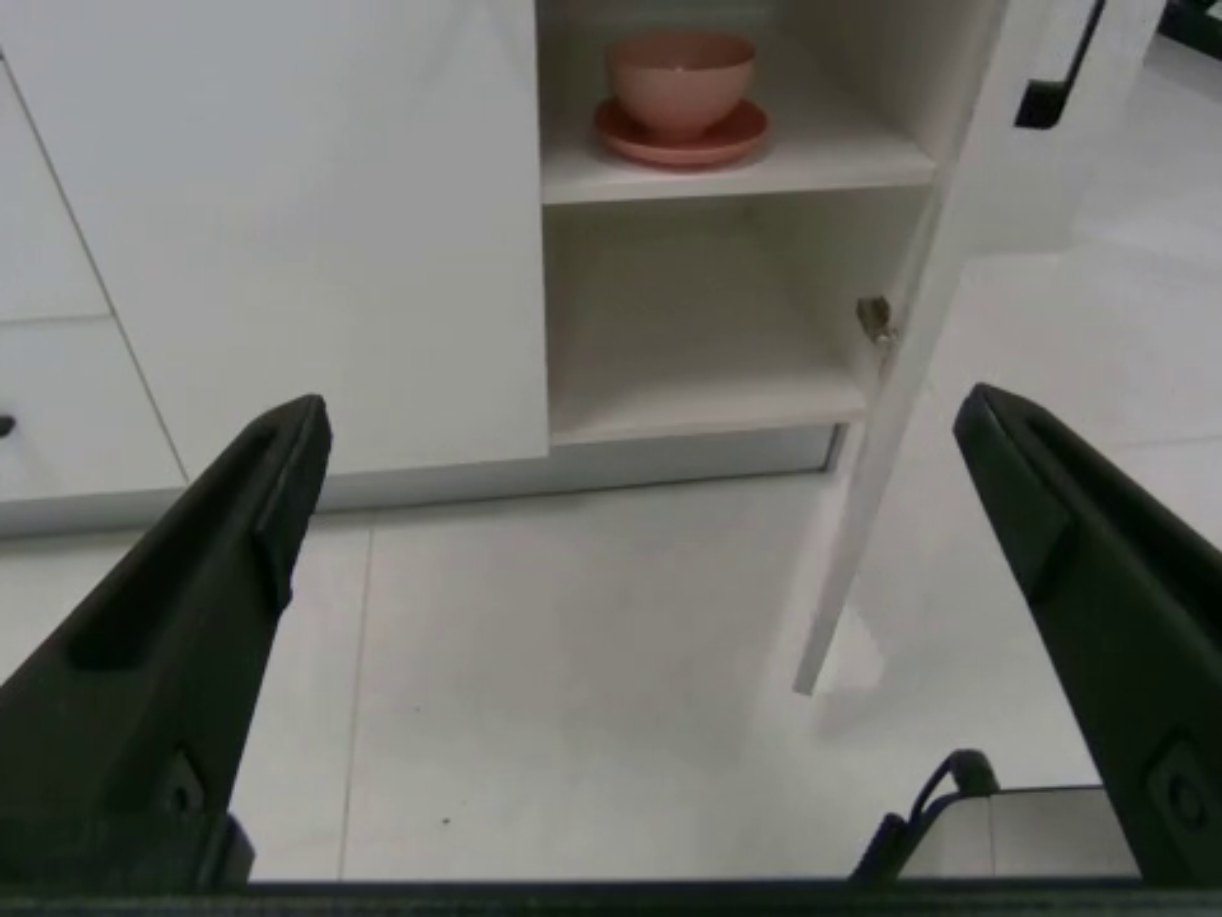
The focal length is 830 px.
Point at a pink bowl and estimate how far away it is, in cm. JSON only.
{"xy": [681, 72], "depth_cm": 72.9}
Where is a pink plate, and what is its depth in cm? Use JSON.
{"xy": [731, 138], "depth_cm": 77.3}
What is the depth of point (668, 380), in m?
0.982
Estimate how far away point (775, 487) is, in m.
1.023
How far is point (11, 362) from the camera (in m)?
0.757
